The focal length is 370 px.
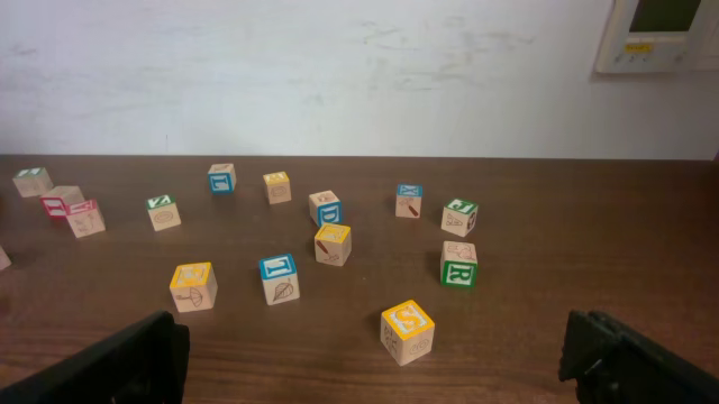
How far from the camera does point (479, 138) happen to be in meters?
0.596

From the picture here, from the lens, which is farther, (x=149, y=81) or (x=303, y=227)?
(x=149, y=81)

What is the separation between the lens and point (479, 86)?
55.4 cm

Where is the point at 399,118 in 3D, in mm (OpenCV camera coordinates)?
(69, -132, 585)

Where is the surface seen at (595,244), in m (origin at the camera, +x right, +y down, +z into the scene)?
(0.267, 0.048, 0.403)

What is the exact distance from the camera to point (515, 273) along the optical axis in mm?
362

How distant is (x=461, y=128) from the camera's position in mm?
589

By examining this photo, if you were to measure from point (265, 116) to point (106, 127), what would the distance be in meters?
0.281

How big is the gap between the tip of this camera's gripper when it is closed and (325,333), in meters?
0.219

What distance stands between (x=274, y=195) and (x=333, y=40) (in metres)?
0.244

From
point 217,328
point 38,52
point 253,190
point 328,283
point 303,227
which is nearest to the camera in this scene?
point 217,328

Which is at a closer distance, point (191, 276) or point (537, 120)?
point (191, 276)

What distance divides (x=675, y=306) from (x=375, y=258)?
273 millimetres

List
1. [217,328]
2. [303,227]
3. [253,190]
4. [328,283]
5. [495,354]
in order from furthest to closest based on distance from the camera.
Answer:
1. [253,190]
2. [303,227]
3. [328,283]
4. [217,328]
5. [495,354]

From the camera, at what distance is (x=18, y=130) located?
2.058ft

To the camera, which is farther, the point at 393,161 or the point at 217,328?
the point at 393,161

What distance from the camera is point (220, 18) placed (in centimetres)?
52.4

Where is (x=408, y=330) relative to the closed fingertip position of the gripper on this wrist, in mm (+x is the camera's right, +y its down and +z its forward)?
(38, 59, 169)

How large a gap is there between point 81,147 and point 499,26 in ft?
2.350

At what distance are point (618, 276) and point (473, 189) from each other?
20.6 centimetres

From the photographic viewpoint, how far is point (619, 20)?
0.493 meters

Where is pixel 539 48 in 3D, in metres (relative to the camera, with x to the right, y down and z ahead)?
(0.265, -0.220, 0.523)

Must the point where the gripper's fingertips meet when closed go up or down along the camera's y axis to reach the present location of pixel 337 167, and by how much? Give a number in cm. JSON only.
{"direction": "up", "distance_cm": 8.7}

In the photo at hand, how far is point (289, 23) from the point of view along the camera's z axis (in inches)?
20.55

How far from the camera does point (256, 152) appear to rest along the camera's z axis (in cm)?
62.8

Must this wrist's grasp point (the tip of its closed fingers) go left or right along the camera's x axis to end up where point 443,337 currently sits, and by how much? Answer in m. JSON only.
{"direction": "right", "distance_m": 0.071}

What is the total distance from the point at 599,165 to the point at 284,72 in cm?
52.4
